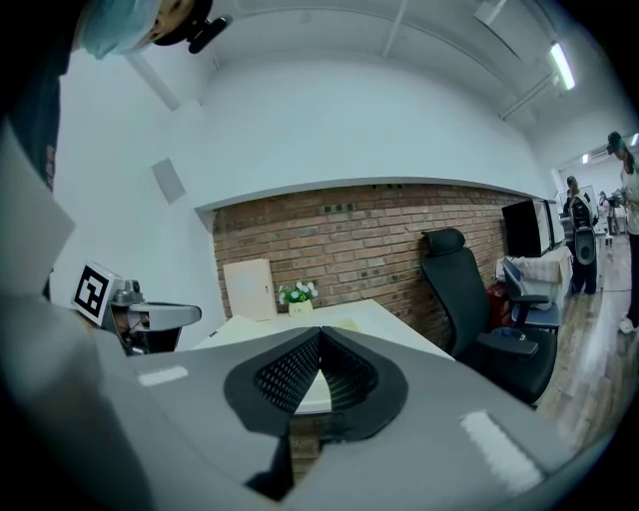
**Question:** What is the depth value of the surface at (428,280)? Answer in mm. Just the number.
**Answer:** 670

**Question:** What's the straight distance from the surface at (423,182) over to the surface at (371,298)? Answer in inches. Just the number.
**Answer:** 33.2

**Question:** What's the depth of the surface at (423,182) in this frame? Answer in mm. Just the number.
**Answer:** 844

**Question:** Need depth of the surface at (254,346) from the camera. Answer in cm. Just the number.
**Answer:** 6.7

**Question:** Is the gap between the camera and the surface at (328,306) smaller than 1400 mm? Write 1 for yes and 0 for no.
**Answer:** 1

